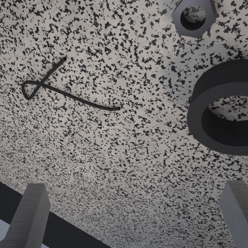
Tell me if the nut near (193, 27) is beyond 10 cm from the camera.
Yes
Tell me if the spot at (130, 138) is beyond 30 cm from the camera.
Yes
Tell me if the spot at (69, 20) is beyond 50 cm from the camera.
No
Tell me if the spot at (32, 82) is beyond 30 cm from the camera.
Yes
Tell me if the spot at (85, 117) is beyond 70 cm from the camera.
No
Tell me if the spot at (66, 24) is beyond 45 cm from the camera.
No
